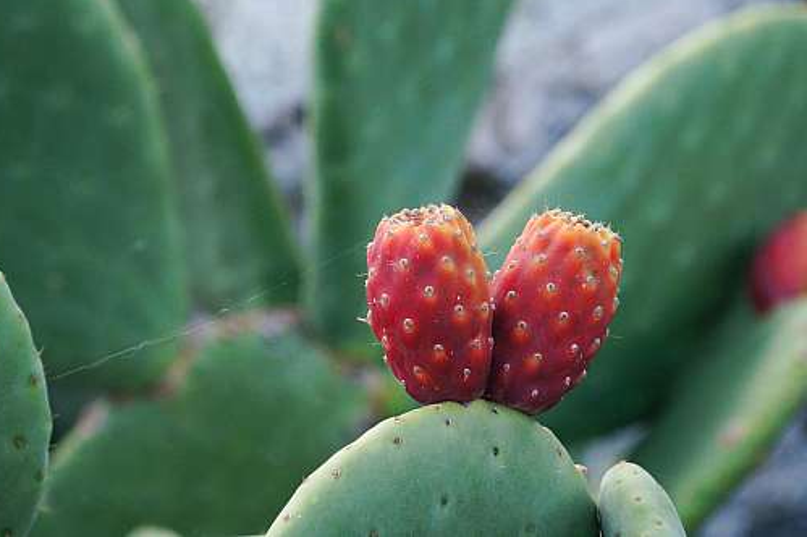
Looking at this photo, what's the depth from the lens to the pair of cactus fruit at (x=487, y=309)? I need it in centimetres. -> Depth: 73.6 cm.
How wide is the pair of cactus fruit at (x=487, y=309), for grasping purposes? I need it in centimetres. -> I'd estimate 8.6 cm.
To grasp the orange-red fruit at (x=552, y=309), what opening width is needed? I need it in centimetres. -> It measures about 4.2 cm.
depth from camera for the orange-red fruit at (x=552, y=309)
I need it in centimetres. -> That's 74.3 cm.
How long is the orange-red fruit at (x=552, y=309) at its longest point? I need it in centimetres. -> Best guess, 7.0 cm.
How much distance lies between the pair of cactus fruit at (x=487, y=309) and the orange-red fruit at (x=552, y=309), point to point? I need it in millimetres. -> About 24 mm apart.
